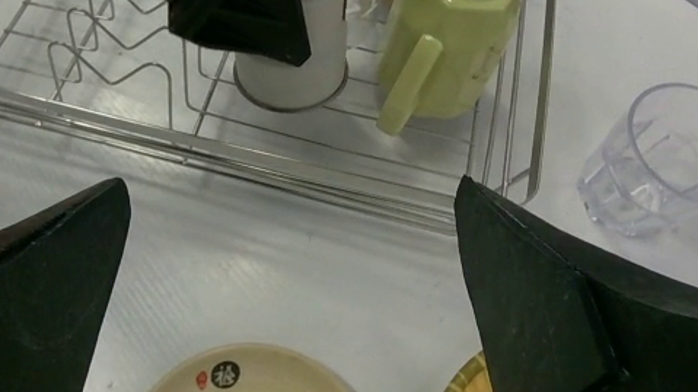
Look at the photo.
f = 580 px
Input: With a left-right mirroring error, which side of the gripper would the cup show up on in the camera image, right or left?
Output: left
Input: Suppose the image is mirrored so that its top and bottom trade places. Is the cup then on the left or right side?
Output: right
